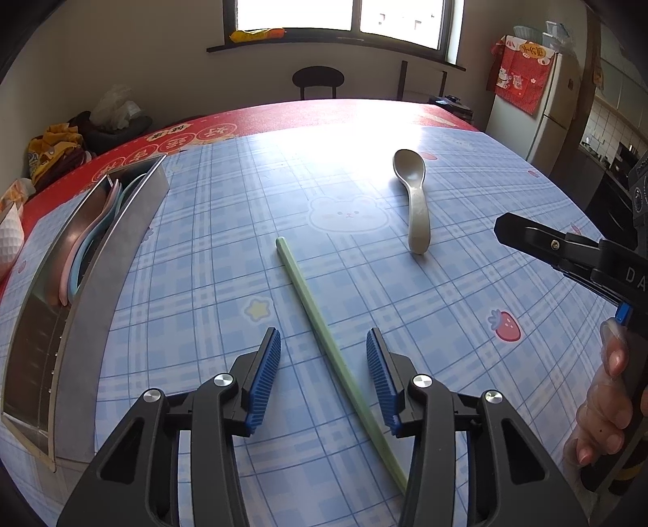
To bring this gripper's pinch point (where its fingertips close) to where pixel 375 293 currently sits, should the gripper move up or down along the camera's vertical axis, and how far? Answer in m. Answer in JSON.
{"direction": "up", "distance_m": 0.020}

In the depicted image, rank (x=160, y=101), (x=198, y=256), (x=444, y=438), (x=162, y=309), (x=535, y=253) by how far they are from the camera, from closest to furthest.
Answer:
1. (x=444, y=438)
2. (x=535, y=253)
3. (x=162, y=309)
4. (x=198, y=256)
5. (x=160, y=101)

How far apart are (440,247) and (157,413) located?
7.88 inches

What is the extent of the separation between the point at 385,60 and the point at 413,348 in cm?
150.3

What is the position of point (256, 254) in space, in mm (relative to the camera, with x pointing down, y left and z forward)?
(-11, 46, 169)

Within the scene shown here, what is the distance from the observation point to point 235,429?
64mm

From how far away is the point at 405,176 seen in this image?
228 mm

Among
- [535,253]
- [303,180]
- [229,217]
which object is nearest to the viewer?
[535,253]

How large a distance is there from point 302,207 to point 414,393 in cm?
16.9

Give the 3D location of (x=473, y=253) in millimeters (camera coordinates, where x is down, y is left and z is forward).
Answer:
(-14, -124, 178)

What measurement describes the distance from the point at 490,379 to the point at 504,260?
0.369 ft

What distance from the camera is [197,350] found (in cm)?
12.3

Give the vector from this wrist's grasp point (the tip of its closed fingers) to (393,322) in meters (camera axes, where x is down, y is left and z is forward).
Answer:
(-0.004, -0.042, 0.008)

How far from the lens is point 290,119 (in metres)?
0.373

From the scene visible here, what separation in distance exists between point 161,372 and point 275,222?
0.445ft

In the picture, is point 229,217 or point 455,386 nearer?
point 455,386

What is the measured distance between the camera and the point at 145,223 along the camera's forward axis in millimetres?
181

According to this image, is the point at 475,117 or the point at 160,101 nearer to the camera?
the point at 160,101

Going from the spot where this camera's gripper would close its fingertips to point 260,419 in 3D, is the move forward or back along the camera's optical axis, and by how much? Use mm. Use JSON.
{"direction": "back", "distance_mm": 54}

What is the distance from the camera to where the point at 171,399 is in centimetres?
6.9

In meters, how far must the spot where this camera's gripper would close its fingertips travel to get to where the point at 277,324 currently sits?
0.026

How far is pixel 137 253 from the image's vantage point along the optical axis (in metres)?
0.168

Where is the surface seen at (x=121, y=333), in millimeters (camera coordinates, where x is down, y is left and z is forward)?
(42, 134, 123)

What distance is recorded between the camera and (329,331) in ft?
0.433

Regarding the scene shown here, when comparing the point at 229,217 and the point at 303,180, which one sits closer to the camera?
the point at 229,217

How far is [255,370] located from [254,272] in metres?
0.084

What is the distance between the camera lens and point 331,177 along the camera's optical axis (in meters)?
0.239
